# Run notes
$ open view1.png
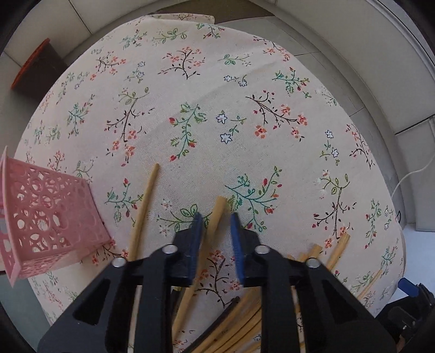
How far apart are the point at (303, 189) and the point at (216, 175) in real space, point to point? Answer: 7 cm
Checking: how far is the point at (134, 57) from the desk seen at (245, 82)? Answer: 14 cm
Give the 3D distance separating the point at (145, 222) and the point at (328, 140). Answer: 18 cm
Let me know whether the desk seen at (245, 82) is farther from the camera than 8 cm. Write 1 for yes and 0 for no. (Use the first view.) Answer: 1
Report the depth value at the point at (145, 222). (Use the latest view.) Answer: 12 cm
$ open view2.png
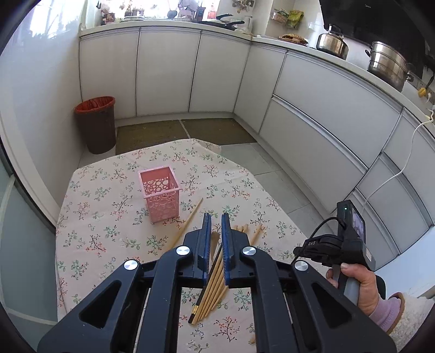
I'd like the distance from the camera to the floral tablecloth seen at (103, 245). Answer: 28 cm
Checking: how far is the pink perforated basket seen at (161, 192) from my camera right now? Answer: 30 cm
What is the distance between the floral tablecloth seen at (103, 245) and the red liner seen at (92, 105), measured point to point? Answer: 93 cm
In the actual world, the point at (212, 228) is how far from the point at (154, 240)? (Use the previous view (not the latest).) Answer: 5 cm
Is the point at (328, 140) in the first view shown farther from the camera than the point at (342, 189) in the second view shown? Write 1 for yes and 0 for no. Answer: 0
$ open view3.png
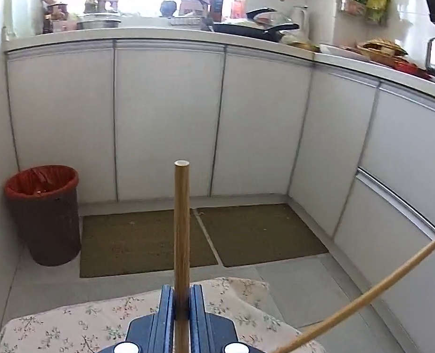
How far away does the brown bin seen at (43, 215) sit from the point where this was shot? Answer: 77 cm
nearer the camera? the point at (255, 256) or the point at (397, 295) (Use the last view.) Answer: the point at (397, 295)
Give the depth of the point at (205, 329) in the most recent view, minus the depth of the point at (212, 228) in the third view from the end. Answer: -4 cm
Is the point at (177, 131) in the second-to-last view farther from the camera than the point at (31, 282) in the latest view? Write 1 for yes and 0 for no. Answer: 1
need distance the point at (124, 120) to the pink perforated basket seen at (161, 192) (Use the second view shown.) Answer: 104 cm
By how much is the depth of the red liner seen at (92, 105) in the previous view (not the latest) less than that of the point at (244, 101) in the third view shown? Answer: 38 cm
